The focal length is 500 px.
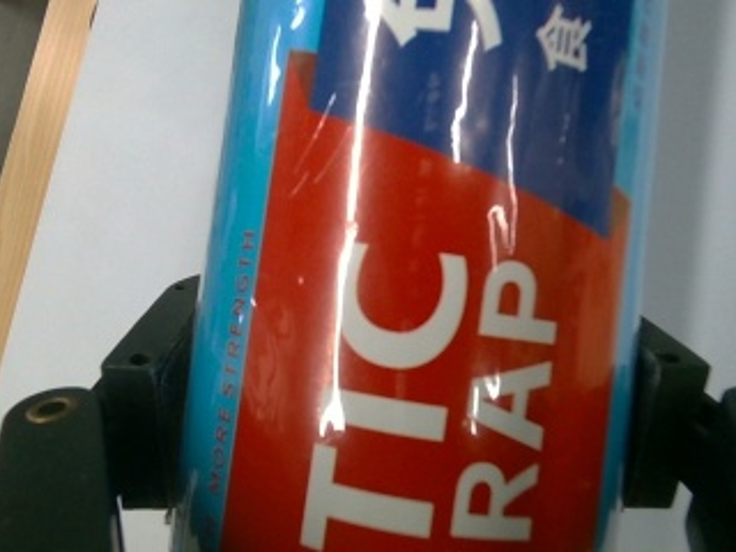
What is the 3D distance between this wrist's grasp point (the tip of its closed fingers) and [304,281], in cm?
5.4

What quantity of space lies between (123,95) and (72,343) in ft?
0.480

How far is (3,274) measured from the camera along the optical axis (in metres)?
0.330

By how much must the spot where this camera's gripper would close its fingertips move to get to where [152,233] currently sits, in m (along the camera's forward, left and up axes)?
(0.140, 0.113, 0.030)

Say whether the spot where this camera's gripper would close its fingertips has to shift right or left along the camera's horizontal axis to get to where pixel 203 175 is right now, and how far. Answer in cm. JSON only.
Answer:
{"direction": "left", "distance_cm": 8.3}

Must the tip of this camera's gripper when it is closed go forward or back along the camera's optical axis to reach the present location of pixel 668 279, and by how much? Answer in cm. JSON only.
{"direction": "forward", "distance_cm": 5.1}

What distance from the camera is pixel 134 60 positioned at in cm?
28.1

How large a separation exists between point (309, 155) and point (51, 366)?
277 mm

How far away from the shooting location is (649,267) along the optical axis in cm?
16.7

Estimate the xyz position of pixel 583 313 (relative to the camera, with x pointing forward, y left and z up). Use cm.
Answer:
(6.4, -2.7, -0.5)

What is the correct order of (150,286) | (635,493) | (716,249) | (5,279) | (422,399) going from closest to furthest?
(422,399), (635,493), (716,249), (150,286), (5,279)

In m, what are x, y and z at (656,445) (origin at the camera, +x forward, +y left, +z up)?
(0.078, -0.043, -0.025)

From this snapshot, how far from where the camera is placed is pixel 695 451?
0.249 ft

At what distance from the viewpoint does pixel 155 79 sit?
0.892 feet

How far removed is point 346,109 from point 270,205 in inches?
0.60

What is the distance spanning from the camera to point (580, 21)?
63 millimetres

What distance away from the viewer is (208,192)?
24.3cm

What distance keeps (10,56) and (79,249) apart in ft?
4.861

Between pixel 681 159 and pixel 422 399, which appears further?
pixel 681 159

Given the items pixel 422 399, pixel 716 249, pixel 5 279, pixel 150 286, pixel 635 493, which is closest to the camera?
pixel 422 399

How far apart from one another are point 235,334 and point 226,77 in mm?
223

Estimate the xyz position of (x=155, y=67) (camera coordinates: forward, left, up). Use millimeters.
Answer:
(273, 121, 118)

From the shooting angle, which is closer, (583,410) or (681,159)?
(583,410)

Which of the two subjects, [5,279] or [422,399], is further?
[5,279]

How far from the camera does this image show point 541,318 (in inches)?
2.44

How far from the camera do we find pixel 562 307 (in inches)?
2.48

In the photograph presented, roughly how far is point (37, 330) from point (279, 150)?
0.941ft
